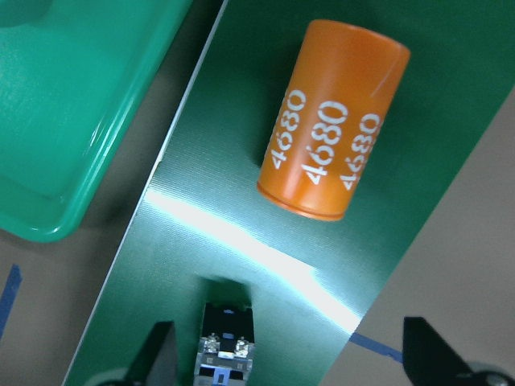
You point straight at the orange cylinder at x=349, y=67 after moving 2.2 cm right and 10.6 cm up.
